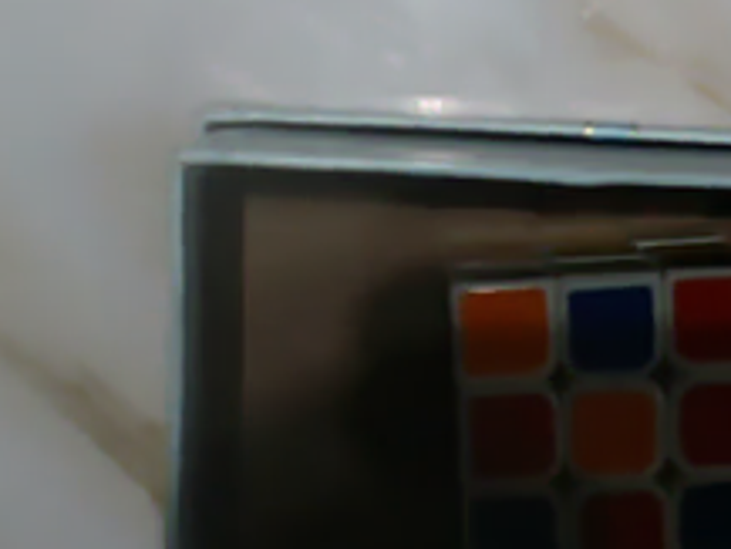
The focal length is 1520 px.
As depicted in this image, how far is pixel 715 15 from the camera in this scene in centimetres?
30.9

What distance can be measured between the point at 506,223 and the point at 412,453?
0.05 m

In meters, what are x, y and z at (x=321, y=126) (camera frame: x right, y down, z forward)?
(-0.009, -0.030, 0.315)

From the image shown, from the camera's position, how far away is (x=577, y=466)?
0.26 meters

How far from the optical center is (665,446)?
0.862 ft

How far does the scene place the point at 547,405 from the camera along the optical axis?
10.33 inches

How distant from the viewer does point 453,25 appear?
0.31 metres

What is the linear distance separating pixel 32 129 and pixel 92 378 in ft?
0.17

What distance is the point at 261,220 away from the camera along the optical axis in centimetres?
31.7

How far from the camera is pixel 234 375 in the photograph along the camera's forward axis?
308mm

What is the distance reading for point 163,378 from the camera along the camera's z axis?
12.89 inches

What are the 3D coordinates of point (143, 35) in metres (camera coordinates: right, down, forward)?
(-0.044, -0.048, 0.315)

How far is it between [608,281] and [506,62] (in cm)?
7.1

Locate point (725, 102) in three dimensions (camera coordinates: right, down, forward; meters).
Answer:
(0.075, -0.036, 0.312)

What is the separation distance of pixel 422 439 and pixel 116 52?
3.99 inches

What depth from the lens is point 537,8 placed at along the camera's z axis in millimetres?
311
